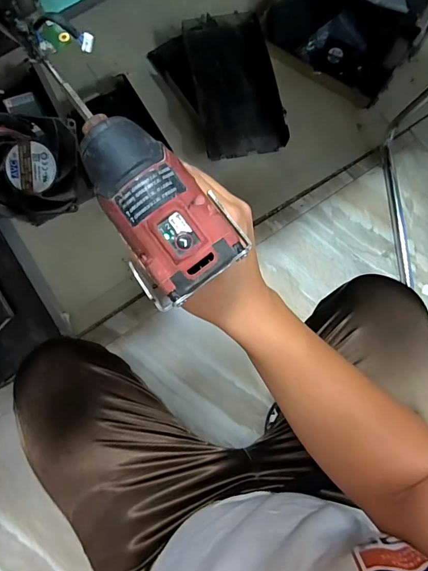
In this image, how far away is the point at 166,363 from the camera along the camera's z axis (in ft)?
3.019

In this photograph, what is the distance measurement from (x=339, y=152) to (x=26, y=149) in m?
0.905

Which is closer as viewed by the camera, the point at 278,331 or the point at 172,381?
the point at 278,331

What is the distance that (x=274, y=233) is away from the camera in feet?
3.243

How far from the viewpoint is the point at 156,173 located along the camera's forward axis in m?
0.202

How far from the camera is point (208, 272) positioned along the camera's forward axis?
7.98 inches

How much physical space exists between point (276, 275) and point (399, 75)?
658 mm

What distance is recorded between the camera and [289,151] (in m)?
0.976

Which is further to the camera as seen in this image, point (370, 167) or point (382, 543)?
point (370, 167)

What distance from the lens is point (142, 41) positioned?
1042mm

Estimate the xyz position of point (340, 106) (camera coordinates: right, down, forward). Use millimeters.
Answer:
(336, -479, 1005)

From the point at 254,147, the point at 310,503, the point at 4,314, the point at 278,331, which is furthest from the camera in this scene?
the point at 254,147

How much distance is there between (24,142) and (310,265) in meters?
0.809

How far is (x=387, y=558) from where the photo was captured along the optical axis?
0.282 m

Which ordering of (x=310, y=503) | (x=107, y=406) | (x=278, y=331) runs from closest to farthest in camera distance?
(x=278, y=331), (x=310, y=503), (x=107, y=406)

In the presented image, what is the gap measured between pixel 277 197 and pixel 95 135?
0.827 metres

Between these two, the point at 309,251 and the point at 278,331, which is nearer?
the point at 278,331

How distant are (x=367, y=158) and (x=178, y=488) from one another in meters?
0.935

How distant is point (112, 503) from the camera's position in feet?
1.584

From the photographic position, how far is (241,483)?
0.511 metres

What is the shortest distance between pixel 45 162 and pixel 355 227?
34.13 inches

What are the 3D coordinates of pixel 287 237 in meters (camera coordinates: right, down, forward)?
(0.190, -0.128, 0.991)

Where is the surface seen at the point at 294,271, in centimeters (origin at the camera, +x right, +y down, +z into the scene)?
(20.5, -3.8, 98.3)
